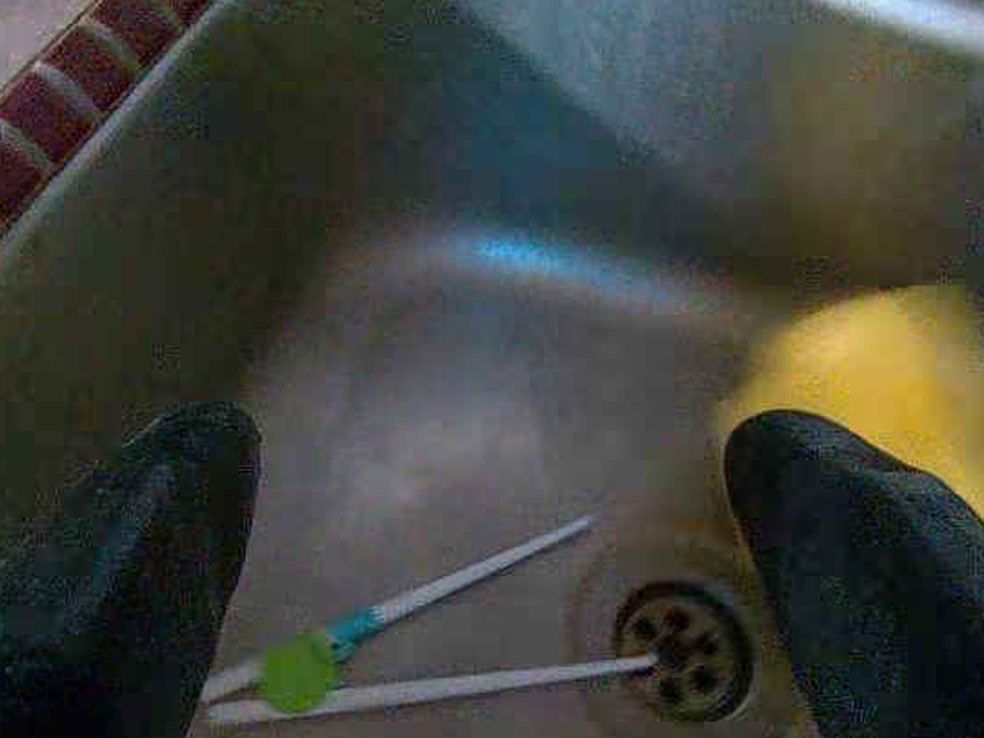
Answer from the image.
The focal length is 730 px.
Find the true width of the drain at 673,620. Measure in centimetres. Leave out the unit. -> 4.8
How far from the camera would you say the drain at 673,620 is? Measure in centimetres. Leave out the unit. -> 26.3
